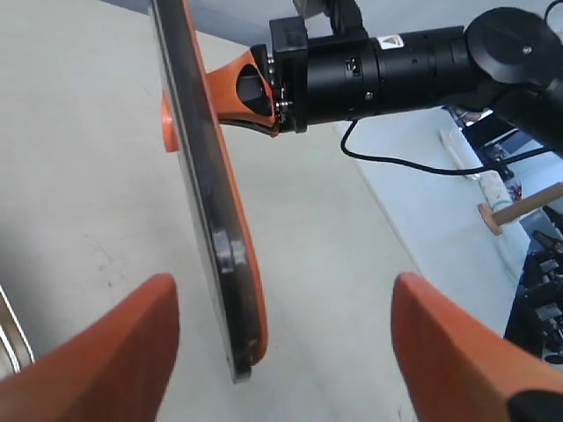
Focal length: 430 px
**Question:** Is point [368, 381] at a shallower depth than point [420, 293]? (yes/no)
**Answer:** No

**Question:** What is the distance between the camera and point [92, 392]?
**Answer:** 6.9 cm

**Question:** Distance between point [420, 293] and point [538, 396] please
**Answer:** 3.9 cm

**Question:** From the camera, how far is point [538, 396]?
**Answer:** 6.3 cm

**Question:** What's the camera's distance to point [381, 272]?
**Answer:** 73.5 cm

